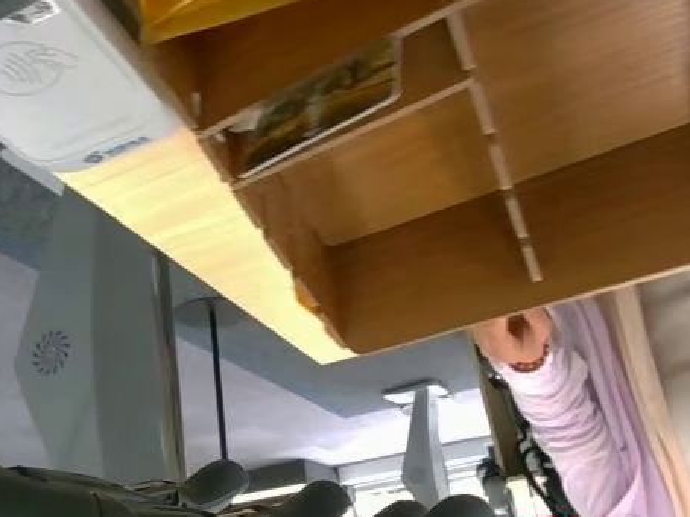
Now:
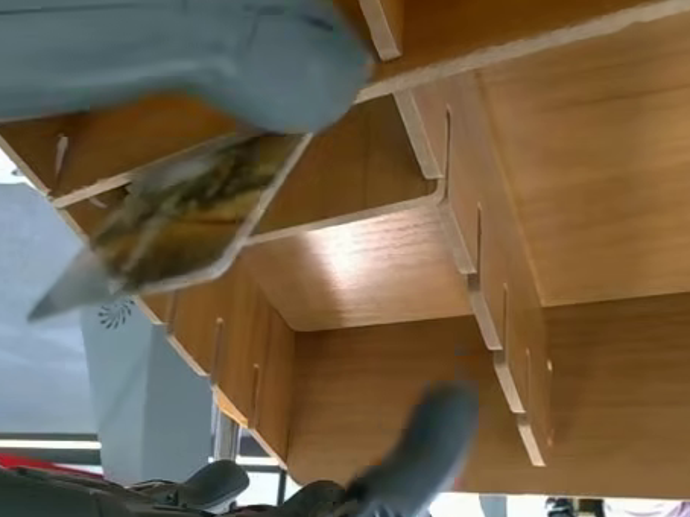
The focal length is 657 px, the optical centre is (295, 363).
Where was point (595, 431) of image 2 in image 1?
[564, 254]
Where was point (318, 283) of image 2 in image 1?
[346, 199]
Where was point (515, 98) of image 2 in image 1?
[487, 30]
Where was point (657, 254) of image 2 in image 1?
[580, 129]
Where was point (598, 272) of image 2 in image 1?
[544, 150]
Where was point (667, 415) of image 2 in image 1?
[608, 232]
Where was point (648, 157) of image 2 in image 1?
[569, 59]
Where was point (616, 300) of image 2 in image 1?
[558, 170]
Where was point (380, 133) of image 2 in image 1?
[422, 53]
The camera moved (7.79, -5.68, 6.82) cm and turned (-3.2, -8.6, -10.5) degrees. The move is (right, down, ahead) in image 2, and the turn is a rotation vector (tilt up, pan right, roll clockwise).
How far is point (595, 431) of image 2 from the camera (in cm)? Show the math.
In image 1: (564, 254)
Lens distortion: small
Without the rotation = (564, 254) rotated by (3.2, 8.6, 10.5) degrees = (711, 271)
Shift in y = 271 - 431 = -160 px
Pixels from centre = 271 - 363 = -92 px
Depth = (focal length × move down - pixels from centre × move ahead) / shift = (657 × (-5.68) - (-92) × 6.82) / (-160) = (-3731.76 - (-627.44)) / (-160) = -3104.32 / (-160) = 19.4 cm
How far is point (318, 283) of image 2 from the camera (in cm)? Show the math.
In image 1: (346, 199)
Lens distortion: small
Without the rotation = (346, 199) rotated by (3.2, 8.6, 10.5) degrees = (482, 176)
Shift in x = 482 - 318 = 164 px
Pixels from centre = 482 - 295 = 187 px
Depth = (focal length × move right - pixels from centre × move ahead) / shift = (657 × 7.79 - 187 × 6.82) / 164 = (5118.03 - 1275.34) / 164 = 3842.69 / 164 = 23.4 cm
